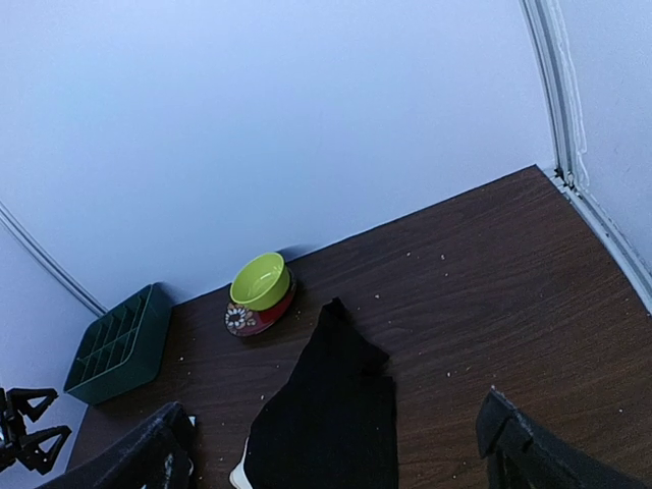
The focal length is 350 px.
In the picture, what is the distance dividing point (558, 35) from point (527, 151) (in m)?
0.209

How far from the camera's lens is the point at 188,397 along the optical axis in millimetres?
527

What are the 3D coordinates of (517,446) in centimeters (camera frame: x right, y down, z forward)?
(4.8, 5.3, 6.9)

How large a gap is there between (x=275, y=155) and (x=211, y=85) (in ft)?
0.515

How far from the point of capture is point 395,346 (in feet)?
1.388

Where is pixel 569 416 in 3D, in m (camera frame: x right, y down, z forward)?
(0.233, 0.170, 0.252)

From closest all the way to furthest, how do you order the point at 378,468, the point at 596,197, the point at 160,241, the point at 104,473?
the point at 104,473 → the point at 378,468 → the point at 596,197 → the point at 160,241

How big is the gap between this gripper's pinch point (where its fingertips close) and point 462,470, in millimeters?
278

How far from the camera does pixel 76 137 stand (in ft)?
1.732

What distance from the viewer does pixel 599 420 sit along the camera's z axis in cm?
23.1

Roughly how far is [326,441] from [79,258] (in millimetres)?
763

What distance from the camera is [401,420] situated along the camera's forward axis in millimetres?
346

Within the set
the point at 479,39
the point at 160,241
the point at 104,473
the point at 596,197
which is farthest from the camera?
the point at 160,241

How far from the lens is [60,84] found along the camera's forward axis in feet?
1.503

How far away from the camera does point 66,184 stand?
59.5cm

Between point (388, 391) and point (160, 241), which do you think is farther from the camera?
point (160, 241)

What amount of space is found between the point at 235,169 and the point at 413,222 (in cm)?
31.7

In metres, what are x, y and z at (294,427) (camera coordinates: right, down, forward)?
(-0.045, 0.230, 0.386)

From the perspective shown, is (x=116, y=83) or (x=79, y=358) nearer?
(x=116, y=83)

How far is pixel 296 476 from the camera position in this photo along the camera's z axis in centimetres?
34.1

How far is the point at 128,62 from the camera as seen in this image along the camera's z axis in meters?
0.448

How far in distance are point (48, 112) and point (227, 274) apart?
523 millimetres

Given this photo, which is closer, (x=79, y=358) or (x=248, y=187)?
(x=248, y=187)

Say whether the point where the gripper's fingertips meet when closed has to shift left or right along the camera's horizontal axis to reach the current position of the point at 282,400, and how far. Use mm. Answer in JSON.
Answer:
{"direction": "left", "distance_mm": 66}

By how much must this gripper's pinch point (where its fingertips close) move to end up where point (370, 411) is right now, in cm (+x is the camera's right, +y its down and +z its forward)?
(4.4, 14.2, 27.6)

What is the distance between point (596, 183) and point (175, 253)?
80.8 cm

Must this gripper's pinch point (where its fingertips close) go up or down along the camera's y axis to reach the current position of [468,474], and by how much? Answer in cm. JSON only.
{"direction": "down", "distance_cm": 17.2}
